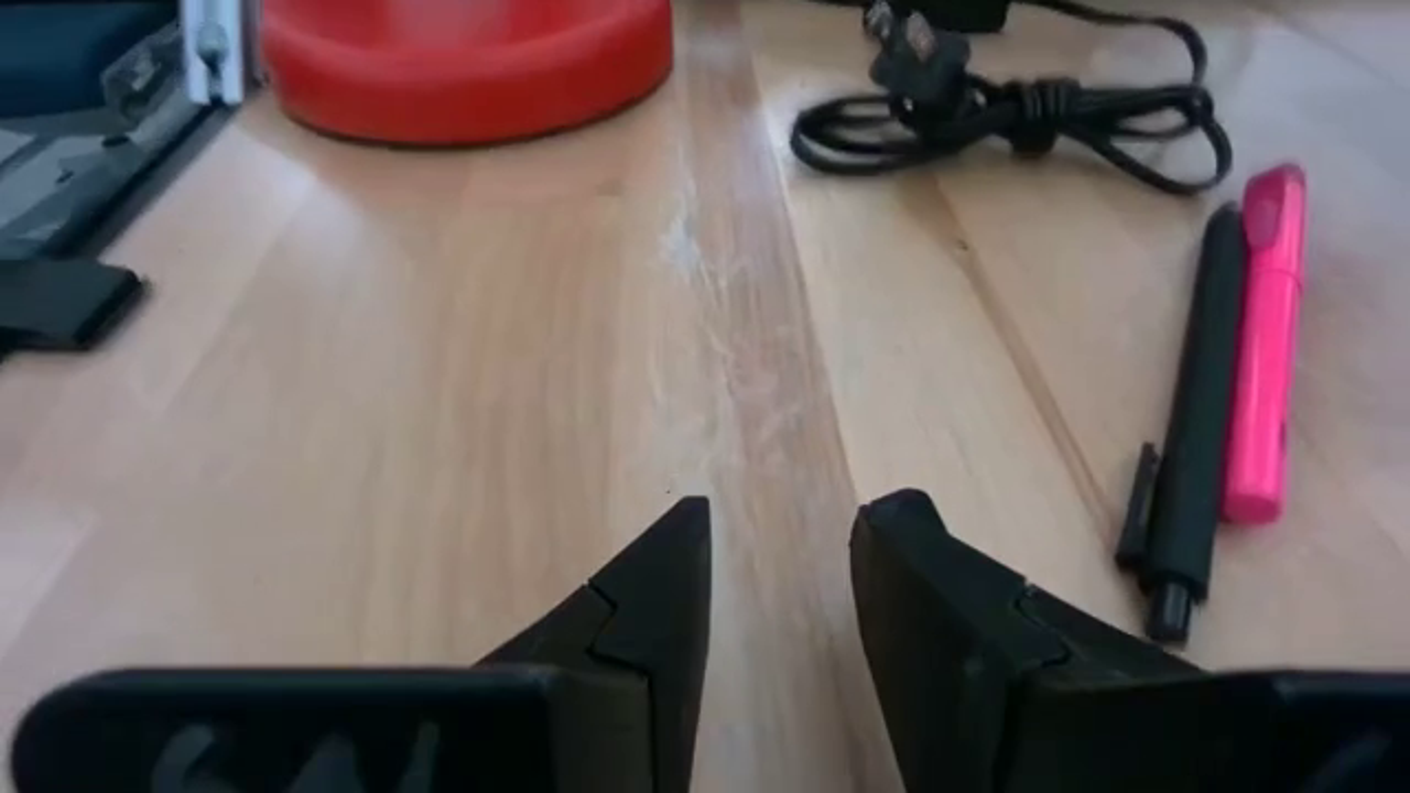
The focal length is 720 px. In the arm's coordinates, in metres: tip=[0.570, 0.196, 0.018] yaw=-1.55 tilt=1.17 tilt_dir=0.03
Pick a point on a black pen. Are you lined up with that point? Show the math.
Black pen: pixel (1190, 421)
Going straight down, the gripper lands at: (774, 580)
Error right in the picture: about 0.081 m
Error up in the picture: about 0.028 m
Picture right, in the arm's axes = (cos(yaw), sin(yaw)) = (cos(-1.55), sin(-1.55)) = (0.021, -1.000)
Picture up, in the arm's axes = (-sin(yaw), cos(yaw)) = (1.000, 0.021)
Move = error right * picture right + error up * picture up = 0.081 * (0.021, -1.000) + 0.028 * (1.000, 0.021) = (0.030, -0.080) m
Goal = tip + move = (0.570, 0.196) + (0.030, -0.080) = (0.600, 0.116) m
Length of the move = sqrt(0.030^2 + (-0.080)^2) = 0.085 m
Lined up (within 0.02 m)? 0.085 >= 0.02, so no
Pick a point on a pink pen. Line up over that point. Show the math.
Pink pen: pixel (1263, 333)
Going straight down, the gripper lands at: (774, 580)
Error right in the picture: about 0.108 m
Error up in the picture: about 0.053 m
Picture right, in the arm's axes = (cos(yaw), sin(yaw)) = (cos(-1.55), sin(-1.55)) = (0.021, -1.000)
Picture up, in the arm's axes = (-sin(yaw), cos(yaw)) = (1.000, 0.021)
Move = error right * picture right + error up * picture up = 0.108 * (0.021, -1.000) + 0.053 * (1.000, 0.021) = (0.055, -0.107) m
Goal = tip + move = (0.570, 0.196) + (0.055, -0.107) = (0.625, 0.089) m
Length of the move = sqrt(0.055^2 + (-0.107)^2) = 0.120 m
Lined up before moving (within 0.02 m)? 0.120 >= 0.02, so no
